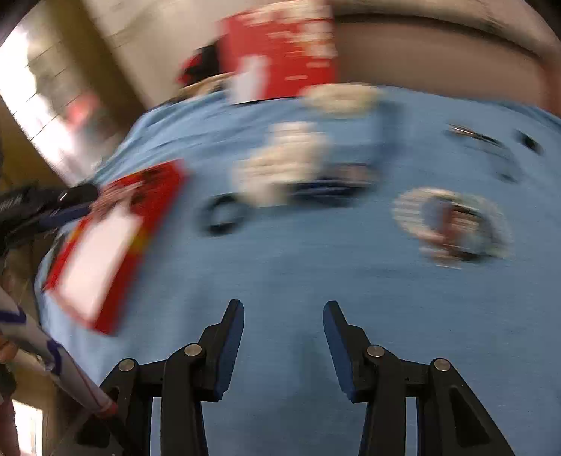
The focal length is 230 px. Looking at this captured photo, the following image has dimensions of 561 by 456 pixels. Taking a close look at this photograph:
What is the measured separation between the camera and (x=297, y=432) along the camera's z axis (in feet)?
0.35

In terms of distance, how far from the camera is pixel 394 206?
0.648 ft

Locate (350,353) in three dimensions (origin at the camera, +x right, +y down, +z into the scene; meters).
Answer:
(0.025, 0.044, 0.071)

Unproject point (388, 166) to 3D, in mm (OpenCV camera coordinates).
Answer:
(116, -68, 226)

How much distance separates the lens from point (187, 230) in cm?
25.8

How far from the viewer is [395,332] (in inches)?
5.28

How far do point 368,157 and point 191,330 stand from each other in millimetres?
255

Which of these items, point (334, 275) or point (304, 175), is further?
point (304, 175)

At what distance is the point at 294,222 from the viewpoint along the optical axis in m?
0.22

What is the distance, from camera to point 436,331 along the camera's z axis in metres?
0.12

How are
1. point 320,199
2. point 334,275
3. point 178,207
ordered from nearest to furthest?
1. point 334,275
2. point 320,199
3. point 178,207

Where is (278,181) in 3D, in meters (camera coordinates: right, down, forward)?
(-0.002, -0.041, 0.203)

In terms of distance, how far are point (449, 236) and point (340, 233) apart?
0.10 metres

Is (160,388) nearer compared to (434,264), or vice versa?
(160,388)

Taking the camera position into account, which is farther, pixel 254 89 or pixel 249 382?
pixel 254 89

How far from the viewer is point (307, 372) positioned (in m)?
0.13

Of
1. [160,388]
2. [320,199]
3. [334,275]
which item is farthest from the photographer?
[320,199]

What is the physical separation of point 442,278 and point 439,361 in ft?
0.36

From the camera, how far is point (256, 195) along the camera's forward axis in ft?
0.70

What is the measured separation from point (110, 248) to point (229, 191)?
0.21m

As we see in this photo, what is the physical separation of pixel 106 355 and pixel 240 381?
17.4 centimetres

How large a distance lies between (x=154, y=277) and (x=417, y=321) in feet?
0.84

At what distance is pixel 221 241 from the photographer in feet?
0.76
